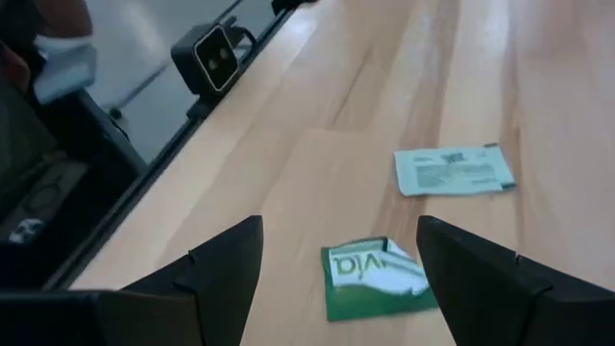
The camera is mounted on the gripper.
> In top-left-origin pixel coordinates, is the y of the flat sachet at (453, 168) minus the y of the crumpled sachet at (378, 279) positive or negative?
Negative.
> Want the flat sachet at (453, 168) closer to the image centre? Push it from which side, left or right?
Right.
